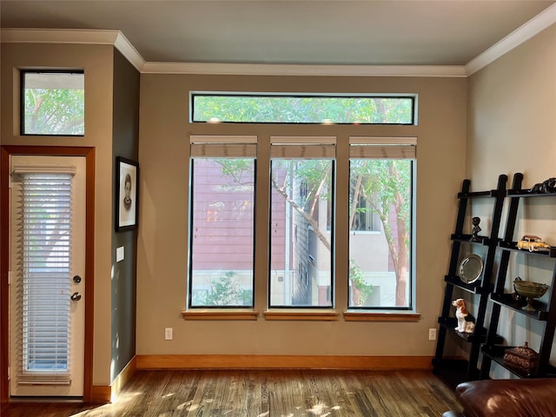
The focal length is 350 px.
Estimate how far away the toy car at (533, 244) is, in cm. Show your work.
Endpoints: (516, 245), (549, 245)
Actual size ≈ 22.1 cm
Size in pixels = 549 - 516 = 33 px
Depth = focal length · actual size / size in pixels = 350 · 22.1 / 33 = 234.4 cm
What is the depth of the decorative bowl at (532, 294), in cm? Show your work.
Endpoints: (513, 287), (548, 287)
Actual size ≈ 23.7 cm
Size in pixels = 548 - 513 = 35 px
Depth = focal length · actual size / size in pixels = 350 · 23.7 / 35 = 237.0 cm
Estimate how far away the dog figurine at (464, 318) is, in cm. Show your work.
Endpoints: (462, 298), (466, 333)
Actual size ≈ 30.9 cm
Size in pixels = √((466 - 462)² + (333 - 298)²) = 35 px
Depth = focal length · actual size / size in pixels = 350 · 30.9 / 35 = 309.0 cm
